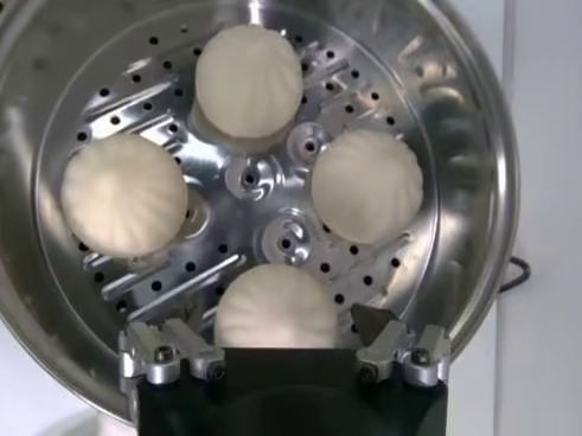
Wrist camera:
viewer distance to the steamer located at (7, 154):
20.7 cm
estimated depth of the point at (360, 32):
29.4 cm
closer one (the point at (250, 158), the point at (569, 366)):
the point at (250, 158)
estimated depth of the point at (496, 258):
21.5 cm
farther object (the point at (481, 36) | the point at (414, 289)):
the point at (481, 36)
